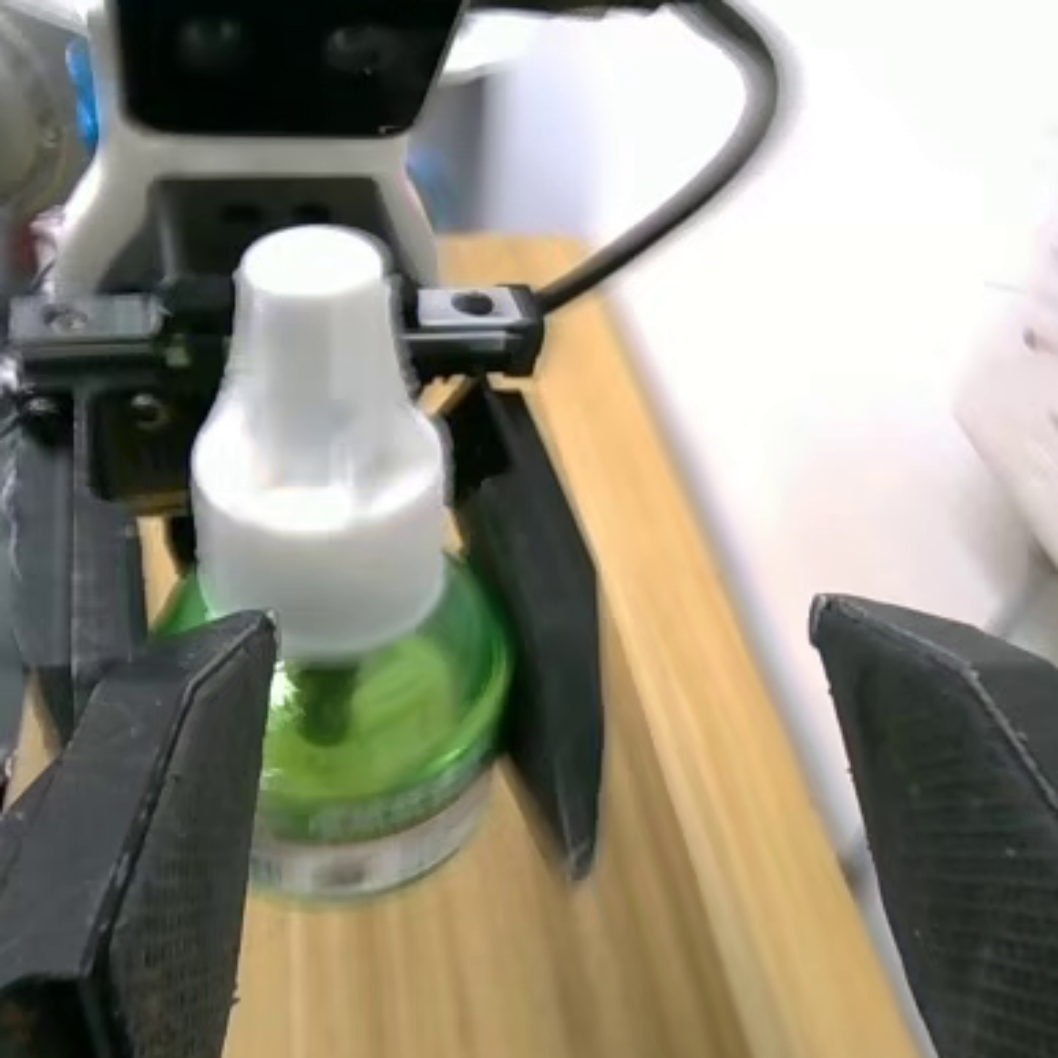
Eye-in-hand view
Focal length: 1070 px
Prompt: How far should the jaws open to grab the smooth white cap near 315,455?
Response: Approximately 0.027 meters.

